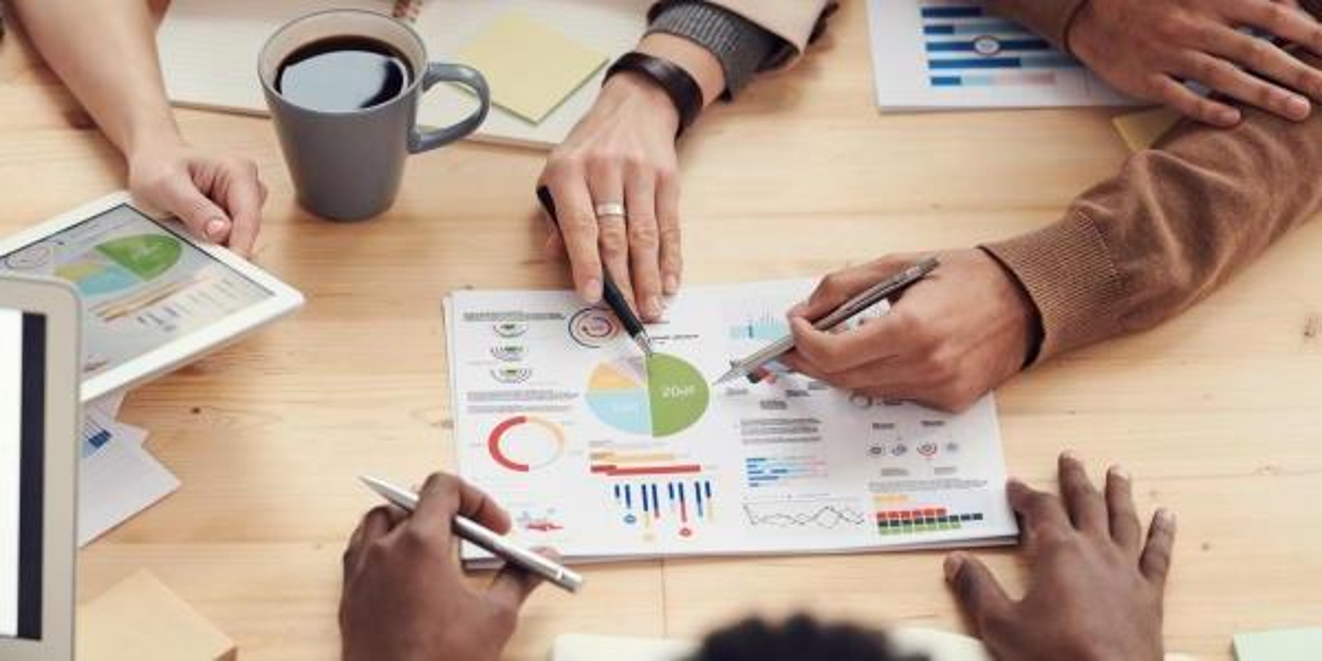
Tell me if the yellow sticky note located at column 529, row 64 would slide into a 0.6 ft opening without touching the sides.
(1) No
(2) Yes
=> 2
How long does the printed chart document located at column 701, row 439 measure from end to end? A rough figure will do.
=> 1 ft
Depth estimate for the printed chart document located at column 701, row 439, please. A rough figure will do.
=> 4 ft
